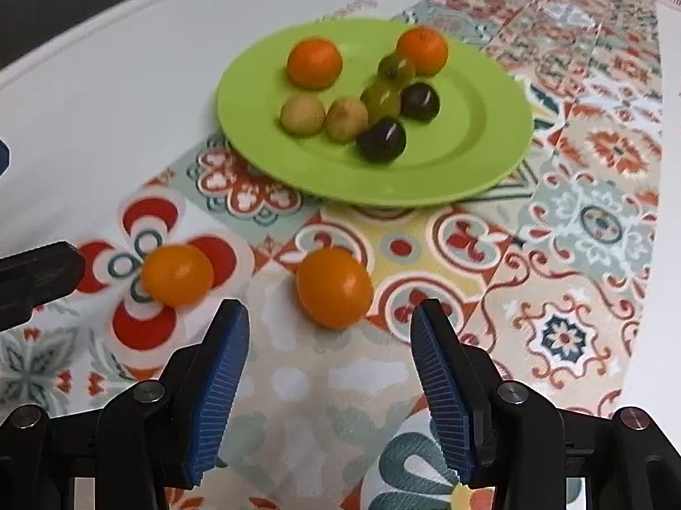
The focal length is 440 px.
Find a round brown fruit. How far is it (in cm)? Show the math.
Location: (349, 119)
Edges: (328, 136), (362, 103)
Size in pixels = √((362 − 328)² + (136 − 103)²) = 47 px
Actual size ≈ 2.9 cm
Depth = focal length × actual size ÷ size in pixels = 440 × 2.9 ÷ 47 = 27.1 cm
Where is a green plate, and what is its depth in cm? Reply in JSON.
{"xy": [478, 138], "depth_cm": 27.0}
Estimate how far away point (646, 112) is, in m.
0.33
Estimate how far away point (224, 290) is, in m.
0.21
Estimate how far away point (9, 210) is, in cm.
23.6
